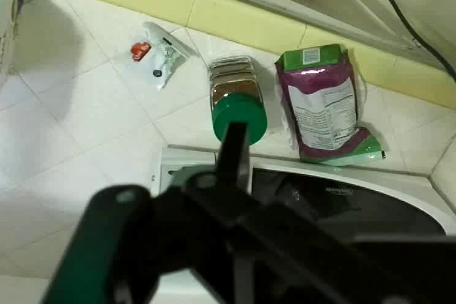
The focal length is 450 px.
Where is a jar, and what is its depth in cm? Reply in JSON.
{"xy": [237, 98], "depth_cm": 53.6}
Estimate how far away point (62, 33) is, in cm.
57.2
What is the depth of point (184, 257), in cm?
11.5
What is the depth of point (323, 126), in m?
0.641
